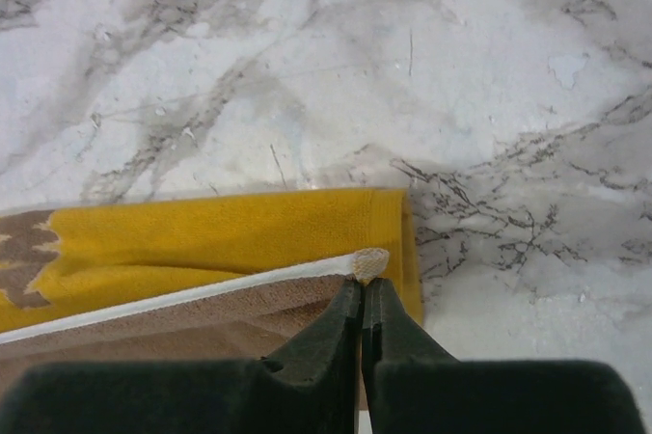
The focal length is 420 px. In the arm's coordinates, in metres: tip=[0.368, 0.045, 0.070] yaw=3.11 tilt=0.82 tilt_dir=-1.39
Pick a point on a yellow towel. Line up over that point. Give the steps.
Yellow towel: pixel (82, 259)
Spot straight below the gripper: (390, 268)
Gap right in the picture ≈ -0.178 m
Gap up in the picture ≈ -0.003 m
Picture right, in the arm's axes = (cos(yaw), sin(yaw)) = (cos(3.11), sin(3.11)) = (-1.000, 0.032)
Picture up, in the arm's axes = (-sin(yaw), cos(yaw)) = (-0.032, -1.000)
Move = gap right · picture right + gap up · picture up = -0.178 · (-1.000, 0.032) + (-0.003) · (-0.032, -1.000) = (0.178, -0.003) m
Goal = tip + move = (0.368, 0.045) + (0.178, -0.003) = (0.546, 0.042) m
Length of the move = √(0.178² + (-0.003)²) = 0.178 m
Lined up before moving (within 0.02 m)? 0.178 ≥ 0.02, so no
